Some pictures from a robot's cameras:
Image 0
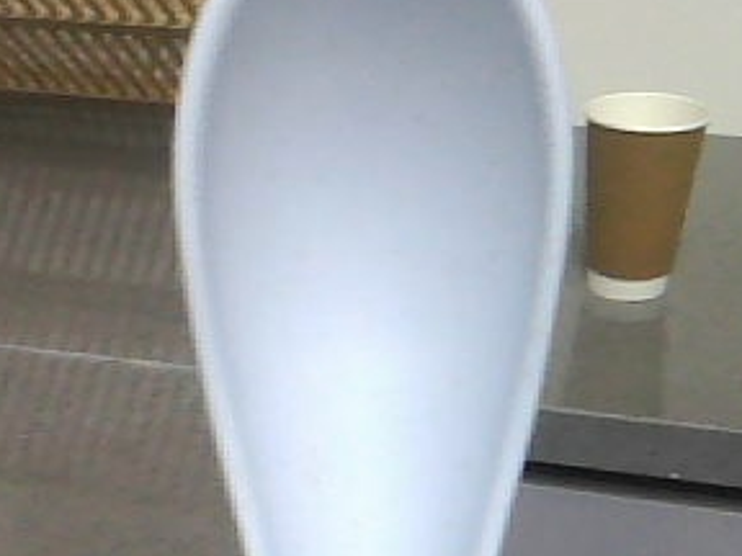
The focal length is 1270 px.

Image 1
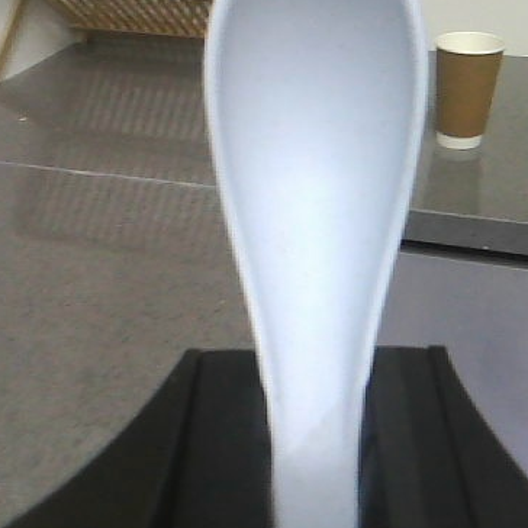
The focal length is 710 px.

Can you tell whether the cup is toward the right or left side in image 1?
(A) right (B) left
A
